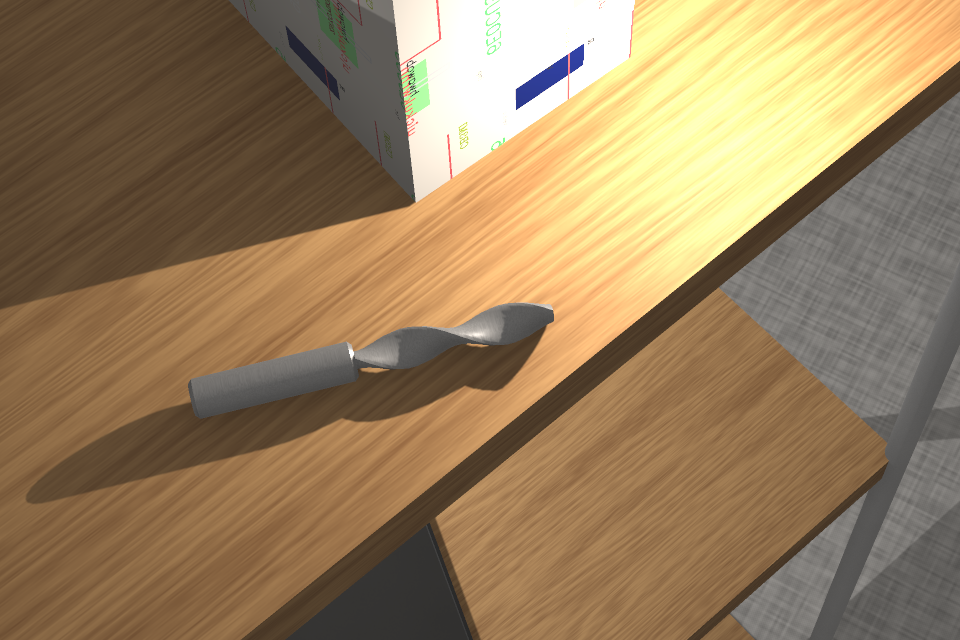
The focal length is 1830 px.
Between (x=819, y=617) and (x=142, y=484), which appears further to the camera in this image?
(x=819, y=617)

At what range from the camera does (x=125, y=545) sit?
38.9cm

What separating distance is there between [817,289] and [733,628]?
23.8cm

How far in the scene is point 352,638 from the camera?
2.284 ft

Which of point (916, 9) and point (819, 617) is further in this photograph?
point (819, 617)

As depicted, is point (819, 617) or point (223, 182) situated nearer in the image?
point (223, 182)

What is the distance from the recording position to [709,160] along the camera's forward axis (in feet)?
1.414

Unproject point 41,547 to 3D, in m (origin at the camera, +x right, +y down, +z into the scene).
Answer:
(-0.093, 0.048, 0.390)

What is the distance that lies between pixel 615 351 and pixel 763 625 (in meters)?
0.665

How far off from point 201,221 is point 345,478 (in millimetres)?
75

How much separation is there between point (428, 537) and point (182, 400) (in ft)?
1.049

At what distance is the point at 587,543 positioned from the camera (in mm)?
720

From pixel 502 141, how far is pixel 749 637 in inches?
25.50

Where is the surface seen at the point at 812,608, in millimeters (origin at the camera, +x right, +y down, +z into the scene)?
(191, 165, 1050)

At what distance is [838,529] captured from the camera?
1072 millimetres

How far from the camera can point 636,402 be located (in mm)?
749

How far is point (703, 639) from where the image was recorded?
40.35 inches

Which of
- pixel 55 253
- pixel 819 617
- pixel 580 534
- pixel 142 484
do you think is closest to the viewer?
pixel 142 484

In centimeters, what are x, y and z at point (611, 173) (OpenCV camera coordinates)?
(3.1, -3.4, 43.0)

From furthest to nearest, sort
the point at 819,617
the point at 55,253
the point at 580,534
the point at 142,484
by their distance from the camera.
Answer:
the point at 819,617 > the point at 580,534 > the point at 55,253 > the point at 142,484

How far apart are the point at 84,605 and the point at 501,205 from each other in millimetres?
131

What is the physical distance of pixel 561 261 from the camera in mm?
419

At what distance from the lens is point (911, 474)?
1087mm
